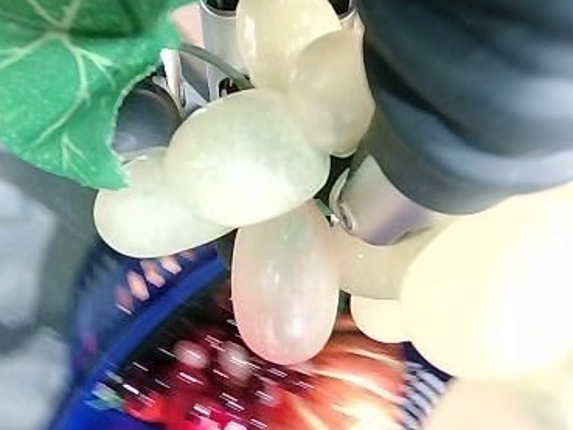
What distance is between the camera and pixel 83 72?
3.09 inches

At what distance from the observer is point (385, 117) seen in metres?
0.074

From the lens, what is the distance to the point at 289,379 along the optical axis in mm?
474

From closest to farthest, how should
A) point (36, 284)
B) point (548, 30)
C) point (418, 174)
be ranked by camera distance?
point (548, 30) < point (418, 174) < point (36, 284)

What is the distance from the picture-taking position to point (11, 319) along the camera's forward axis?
2.087ft

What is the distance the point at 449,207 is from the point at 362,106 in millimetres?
23

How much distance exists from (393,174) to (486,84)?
1.07 inches

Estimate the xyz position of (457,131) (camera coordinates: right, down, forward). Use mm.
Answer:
(22, -11, 64)

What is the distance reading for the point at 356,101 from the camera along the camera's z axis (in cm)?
8.7

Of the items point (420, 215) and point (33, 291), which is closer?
point (420, 215)

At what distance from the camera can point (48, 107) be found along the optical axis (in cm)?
8.2

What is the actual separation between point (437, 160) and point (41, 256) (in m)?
0.652

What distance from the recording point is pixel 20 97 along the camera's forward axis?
81 mm

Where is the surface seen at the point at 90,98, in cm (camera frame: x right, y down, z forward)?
(-3.3, -2.0, 8.2)

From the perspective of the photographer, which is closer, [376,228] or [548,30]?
[548,30]

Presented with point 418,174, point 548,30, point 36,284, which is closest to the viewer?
point 548,30

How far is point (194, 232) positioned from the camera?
10.8 cm

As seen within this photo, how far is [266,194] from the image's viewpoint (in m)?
0.099

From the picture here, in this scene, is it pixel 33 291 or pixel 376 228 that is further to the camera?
pixel 33 291

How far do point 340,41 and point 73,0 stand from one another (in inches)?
1.82

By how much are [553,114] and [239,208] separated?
0.205ft

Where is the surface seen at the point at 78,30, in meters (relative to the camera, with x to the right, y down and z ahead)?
(-0.032, -0.028, 0.074)
